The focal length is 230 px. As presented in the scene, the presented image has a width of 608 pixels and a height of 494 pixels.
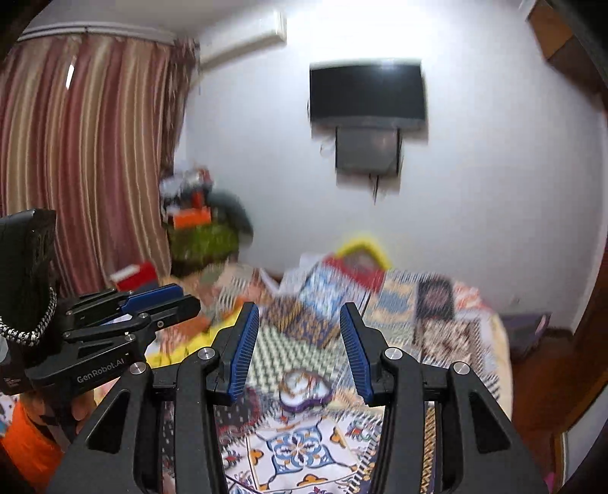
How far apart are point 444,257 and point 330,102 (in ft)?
4.08

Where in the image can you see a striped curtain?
(83, 152)

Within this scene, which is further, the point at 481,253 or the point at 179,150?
the point at 179,150

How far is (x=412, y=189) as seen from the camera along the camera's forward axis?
1.29m

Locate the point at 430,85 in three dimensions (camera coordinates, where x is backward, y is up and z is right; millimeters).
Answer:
(-999, 1026, 825)

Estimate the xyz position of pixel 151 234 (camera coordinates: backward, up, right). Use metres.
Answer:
(-1.665, 0.143, -1.198)

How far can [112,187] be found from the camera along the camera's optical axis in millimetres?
1359

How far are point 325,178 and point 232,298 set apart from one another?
3.199ft

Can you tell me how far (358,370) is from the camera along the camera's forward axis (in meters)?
0.08

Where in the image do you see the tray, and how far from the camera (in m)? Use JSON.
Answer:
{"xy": [304, 388], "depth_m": 0.406}

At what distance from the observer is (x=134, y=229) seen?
154.6 cm

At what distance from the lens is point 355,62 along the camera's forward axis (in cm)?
109.9

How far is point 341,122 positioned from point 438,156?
63.6 cm

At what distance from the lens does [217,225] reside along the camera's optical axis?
1719mm

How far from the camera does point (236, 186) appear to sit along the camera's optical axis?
1.86 metres

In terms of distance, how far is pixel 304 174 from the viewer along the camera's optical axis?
1.58 metres

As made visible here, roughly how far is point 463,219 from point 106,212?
2.49 m

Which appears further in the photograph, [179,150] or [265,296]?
[179,150]

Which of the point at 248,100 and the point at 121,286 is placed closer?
the point at 121,286
